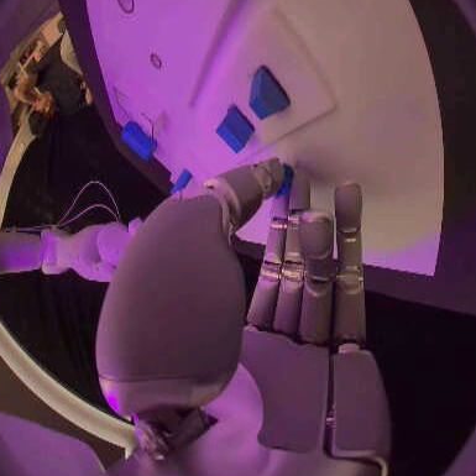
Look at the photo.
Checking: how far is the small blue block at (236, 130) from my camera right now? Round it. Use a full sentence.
From where the picture was taken, the small blue block at (236, 130) is about 10 centimeters away.
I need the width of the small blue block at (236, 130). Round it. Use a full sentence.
For the small blue block at (236, 130), the width is 2 centimeters.
